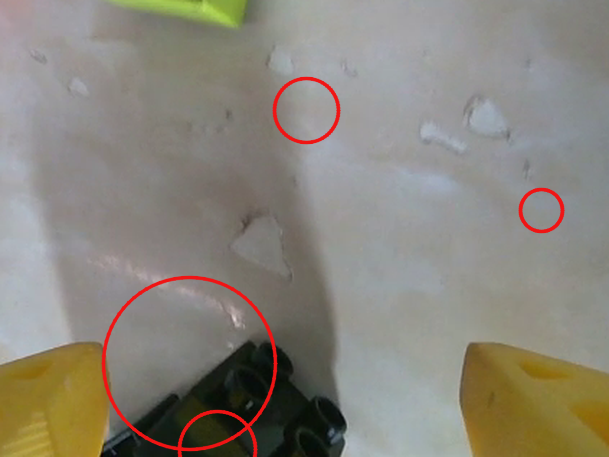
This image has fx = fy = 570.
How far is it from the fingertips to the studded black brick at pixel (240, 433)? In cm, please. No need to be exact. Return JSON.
{"value_cm": 2}

